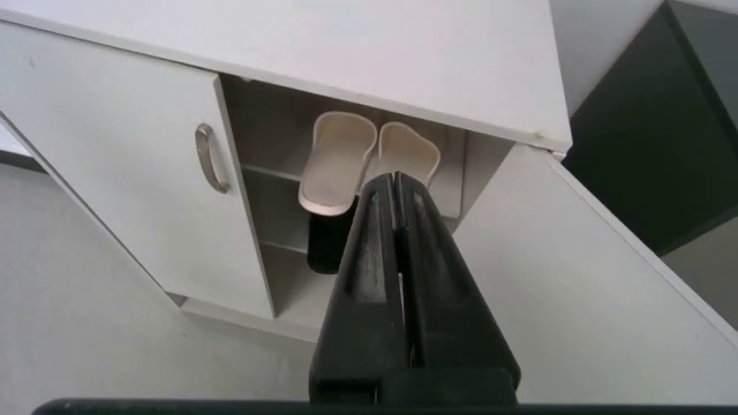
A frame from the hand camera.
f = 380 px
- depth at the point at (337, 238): 29 inches
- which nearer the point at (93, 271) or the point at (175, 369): the point at (175, 369)
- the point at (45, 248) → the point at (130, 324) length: 15 inches
